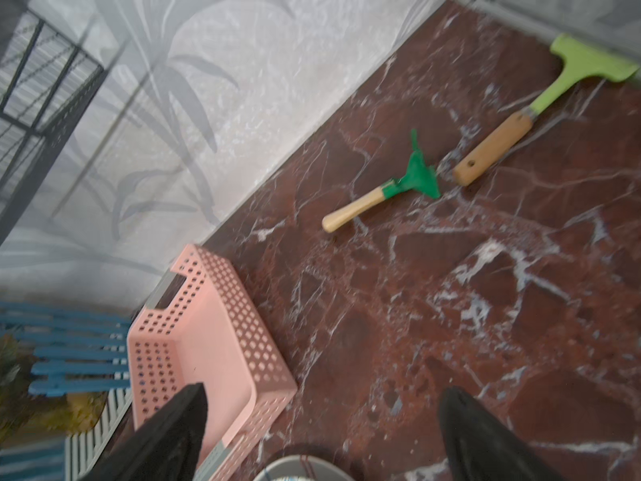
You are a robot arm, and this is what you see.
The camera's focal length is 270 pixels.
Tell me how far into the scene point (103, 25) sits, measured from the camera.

Approximately 33.7 centimeters.

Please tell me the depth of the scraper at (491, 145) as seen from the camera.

Approximately 27.3 centimeters.

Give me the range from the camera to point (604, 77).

Approximately 25.3 centimeters.

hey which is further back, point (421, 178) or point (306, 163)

Point (306, 163).

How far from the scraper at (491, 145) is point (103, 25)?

Approximately 47.4 centimeters.

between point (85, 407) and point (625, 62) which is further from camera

Point (85, 407).

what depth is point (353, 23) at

Approximately 42.2 centimeters.

